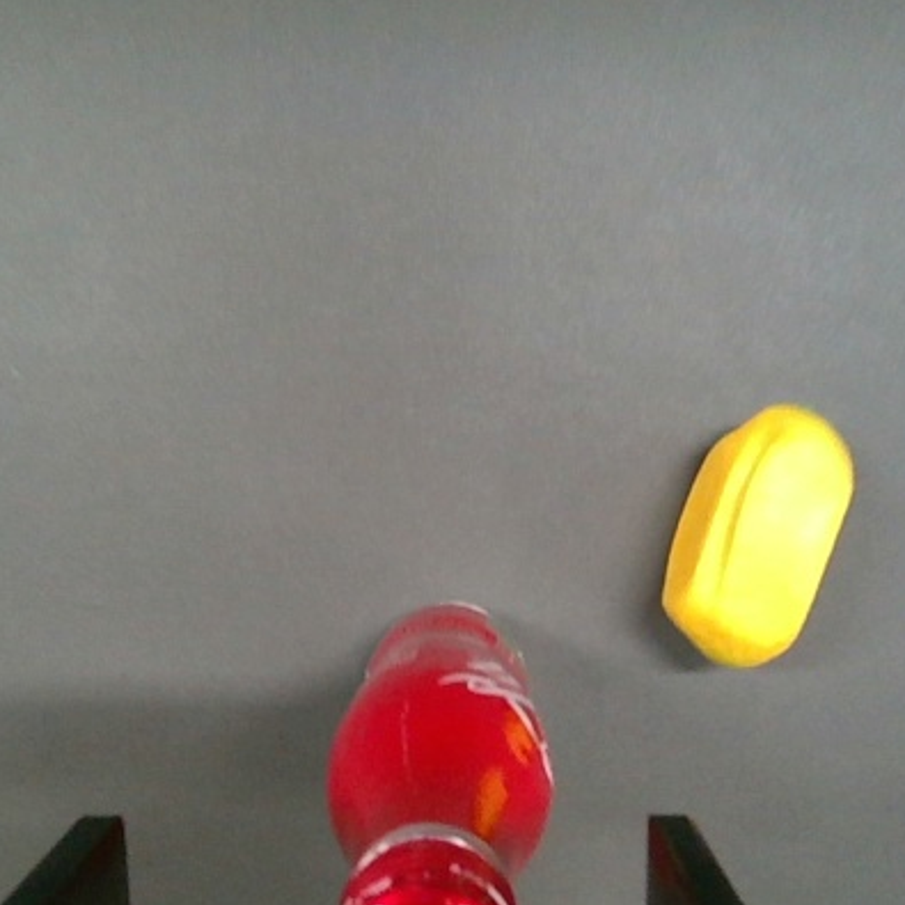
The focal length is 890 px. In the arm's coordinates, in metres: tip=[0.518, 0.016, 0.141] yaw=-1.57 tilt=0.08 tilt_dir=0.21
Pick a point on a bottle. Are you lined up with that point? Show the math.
Bottle: pixel (438, 759)
Going straight down, the gripper lands at: (376, 833)
Gap right in the picture: about 0.010 m
Gap up in the picture: about 0.006 m
Picture right, in the arm's axes = (cos(yaw), sin(yaw)) = (cos(-1.57), sin(-1.57)) = (0.001, -1.000)
Picture up, in the arm's axes = (-sin(yaw), cos(yaw)) = (1.000, 0.001)
Move = gap right * picture right + gap up * picture up = 0.010 * (0.001, -1.000) + 0.006 * (1.000, 0.001) = (0.006, -0.010) m
New position = tip + move = (0.518, 0.016) + (0.006, -0.010) = (0.524, 0.006) m
Distance to move = sqrt(0.006^2 + (-0.010)^2) = 0.012 m
Lined up (within 0.02 m)? 0.012 < 0.02, so yes
